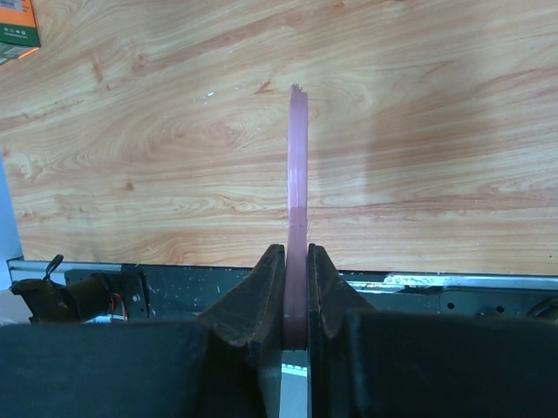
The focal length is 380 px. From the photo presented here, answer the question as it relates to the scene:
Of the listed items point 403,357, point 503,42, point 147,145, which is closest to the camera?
point 403,357

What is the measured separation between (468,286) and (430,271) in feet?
0.115

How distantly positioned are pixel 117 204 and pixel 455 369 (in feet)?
1.954

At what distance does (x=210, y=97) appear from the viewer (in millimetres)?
444

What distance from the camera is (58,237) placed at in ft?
2.182

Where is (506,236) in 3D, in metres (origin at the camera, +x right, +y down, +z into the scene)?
(0.194, 0.023, 0.310)

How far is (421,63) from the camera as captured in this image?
32.0 cm

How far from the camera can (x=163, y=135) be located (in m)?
0.494

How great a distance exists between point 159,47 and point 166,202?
19.8 cm

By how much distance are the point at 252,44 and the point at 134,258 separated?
0.355 metres

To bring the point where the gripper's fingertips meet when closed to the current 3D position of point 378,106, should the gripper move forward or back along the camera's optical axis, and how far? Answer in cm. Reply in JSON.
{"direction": "forward", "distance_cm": 19.7}

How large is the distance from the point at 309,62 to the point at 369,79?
0.066 meters

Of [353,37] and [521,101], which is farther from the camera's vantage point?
[353,37]

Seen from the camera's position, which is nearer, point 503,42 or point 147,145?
point 503,42

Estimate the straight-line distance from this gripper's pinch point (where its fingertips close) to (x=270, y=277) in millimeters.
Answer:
45

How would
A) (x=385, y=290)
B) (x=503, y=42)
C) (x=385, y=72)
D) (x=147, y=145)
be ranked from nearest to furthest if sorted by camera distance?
(x=503, y=42) → (x=385, y=72) → (x=385, y=290) → (x=147, y=145)

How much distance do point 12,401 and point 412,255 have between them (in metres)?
0.357

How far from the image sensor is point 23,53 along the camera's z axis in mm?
610

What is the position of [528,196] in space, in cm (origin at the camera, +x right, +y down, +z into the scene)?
(20.5, -1.0, 29.6)

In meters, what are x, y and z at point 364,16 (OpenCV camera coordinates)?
(0.078, -0.177, 0.338)

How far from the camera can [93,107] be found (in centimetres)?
55.6

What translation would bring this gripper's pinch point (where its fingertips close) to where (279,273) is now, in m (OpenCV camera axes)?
(0.000, 0.002, -0.040)

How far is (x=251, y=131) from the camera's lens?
1.386 ft

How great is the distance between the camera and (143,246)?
21.80 inches

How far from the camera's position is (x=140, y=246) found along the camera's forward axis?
0.557 meters

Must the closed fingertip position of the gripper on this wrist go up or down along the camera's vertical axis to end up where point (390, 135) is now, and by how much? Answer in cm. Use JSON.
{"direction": "up", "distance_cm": 8.6}

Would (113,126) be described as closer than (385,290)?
No
